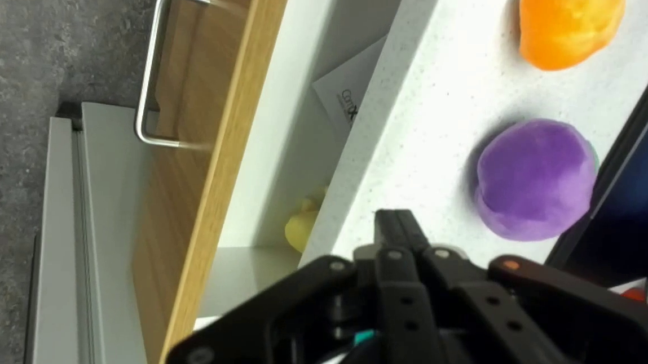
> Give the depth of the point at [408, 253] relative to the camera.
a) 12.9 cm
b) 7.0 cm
a
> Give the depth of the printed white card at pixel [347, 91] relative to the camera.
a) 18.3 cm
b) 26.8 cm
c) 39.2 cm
c
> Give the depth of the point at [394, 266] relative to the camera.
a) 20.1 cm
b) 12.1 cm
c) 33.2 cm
b
